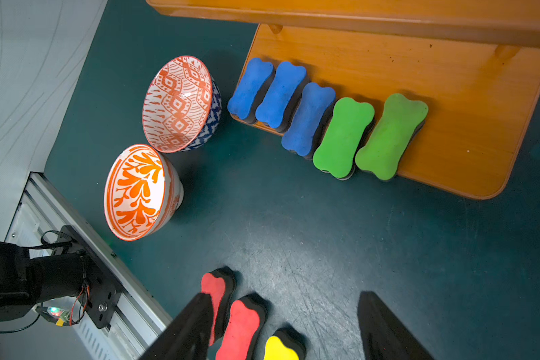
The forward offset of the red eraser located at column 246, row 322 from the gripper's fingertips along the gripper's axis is 9.3 cm.
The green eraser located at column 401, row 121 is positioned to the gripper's right.
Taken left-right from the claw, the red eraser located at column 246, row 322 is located 3.7 cm left.
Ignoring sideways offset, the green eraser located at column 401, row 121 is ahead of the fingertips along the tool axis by 14.3 cm.
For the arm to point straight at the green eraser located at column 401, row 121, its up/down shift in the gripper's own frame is 4.1 cm up.
